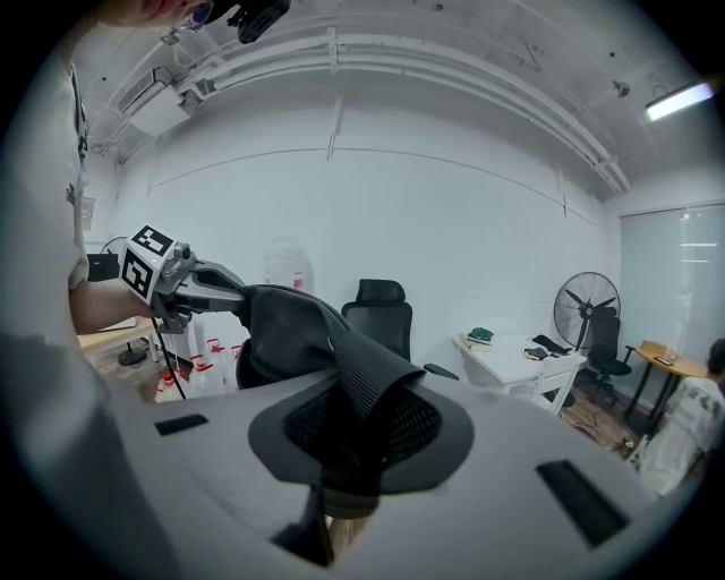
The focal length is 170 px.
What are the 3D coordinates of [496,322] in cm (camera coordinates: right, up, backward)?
(117.0, -31.8, -127.7)

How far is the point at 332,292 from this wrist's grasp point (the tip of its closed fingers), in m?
1.201

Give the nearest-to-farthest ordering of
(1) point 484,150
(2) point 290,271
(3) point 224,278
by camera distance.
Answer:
(3) point 224,278
(2) point 290,271
(1) point 484,150

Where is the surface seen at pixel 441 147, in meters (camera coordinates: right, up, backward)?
(0.670, 1.208, -1.175)

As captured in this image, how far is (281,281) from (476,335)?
1.313 meters

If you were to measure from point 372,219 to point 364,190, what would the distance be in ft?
0.787

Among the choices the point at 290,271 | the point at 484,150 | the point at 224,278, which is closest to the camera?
the point at 224,278

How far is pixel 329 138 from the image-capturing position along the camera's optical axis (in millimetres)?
1176

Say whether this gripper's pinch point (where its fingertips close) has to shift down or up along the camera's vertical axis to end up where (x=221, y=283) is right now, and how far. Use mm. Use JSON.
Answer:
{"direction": "up", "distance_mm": 57}

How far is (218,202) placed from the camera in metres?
1.229

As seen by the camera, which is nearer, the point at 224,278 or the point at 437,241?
the point at 224,278

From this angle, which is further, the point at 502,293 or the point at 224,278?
the point at 502,293

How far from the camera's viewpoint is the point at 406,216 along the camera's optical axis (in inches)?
48.54

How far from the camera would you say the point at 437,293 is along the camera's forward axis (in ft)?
4.163

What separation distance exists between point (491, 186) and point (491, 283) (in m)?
0.875

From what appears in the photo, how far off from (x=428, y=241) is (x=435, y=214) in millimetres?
230

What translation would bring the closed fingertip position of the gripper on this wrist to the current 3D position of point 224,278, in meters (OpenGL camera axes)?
(-0.213, 0.066, -0.119)

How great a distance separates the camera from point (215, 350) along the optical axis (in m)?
1.171

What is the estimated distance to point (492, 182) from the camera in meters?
1.187

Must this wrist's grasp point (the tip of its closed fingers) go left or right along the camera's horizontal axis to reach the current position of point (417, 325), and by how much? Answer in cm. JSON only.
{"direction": "right", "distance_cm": 42.3}

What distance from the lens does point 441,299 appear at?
127.2 cm

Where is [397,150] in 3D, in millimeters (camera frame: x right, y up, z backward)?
(271, 1133, -1188)

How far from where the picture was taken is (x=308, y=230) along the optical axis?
1.253 meters

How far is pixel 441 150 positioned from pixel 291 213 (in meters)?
1.383

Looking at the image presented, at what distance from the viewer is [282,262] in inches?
39.55

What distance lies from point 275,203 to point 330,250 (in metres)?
0.627
